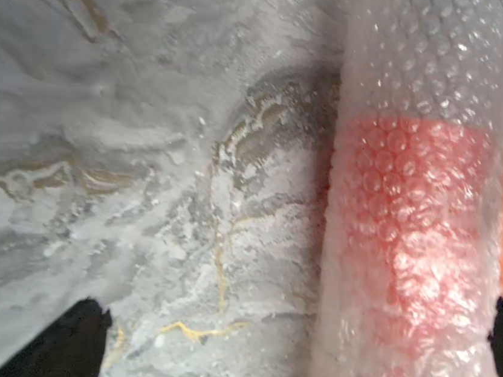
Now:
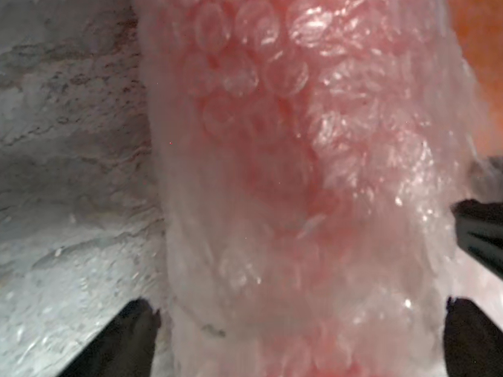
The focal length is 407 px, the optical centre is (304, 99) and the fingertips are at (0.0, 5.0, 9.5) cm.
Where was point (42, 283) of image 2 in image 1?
[263, 332]
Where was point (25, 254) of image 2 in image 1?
[259, 311]
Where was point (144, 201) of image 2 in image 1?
[315, 295]
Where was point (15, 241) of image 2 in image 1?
[256, 302]
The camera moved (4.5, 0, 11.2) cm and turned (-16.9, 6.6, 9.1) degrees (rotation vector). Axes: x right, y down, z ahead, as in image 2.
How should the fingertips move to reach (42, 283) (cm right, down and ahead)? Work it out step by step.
Same point in image 1: (263, 332)
Lens distortion: small
Corrected for the turn = (263, 332) rotated by (16.9, -6.6, -9.1) degrees = (247, 201)
Parallax in x = 247 - 42 = 205 px
Pixels from centre = 247 - 304 = -57 px
Depth = (focal length * move right - pixels from centre * move ahead) / parallax = (407 * 4.5 - (-57) * 11.2) / 205 = (1831.5 - (-638.4)) / 205 = 2469.9 / 205 = 12.0 cm
Right of the camera: about -7.7 cm
Down from the camera: about 5.1 cm
From the fingertips = (right, down, depth) - fingertips = (-7.7, 5.1, 12.0) - (0.0, 5.0, 9.5) = (-7.7, 0.1, 2.5) cm
Between the fingers? no
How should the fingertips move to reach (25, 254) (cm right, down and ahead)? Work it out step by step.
Same point in image 1: (259, 311)
Lens distortion: small
Corrected for the turn = (259, 311) rotated by (16.9, -6.6, -9.1) degrees = (240, 185)
Parallax in x = 240 - 25 = 215 px
Pixels from centre = 240 - 304 = -64 px
Depth = (focal length * move right - pixels from centre * move ahead) / parallax = (407 * 4.5 - (-64) * 11.2) / 215 = (1831.5 - (-716.8)) / 215 = 2548.3 / 215 = 11.9 cm
Right of the camera: about -8.2 cm
Down from the camera: about 4.3 cm
From the fingertips = (right, down, depth) - fingertips = (-8.2, 4.3, 11.9) - (0.0, 5.0, 9.5) = (-8.2, -0.7, 2.4) cm
Between the fingers? no
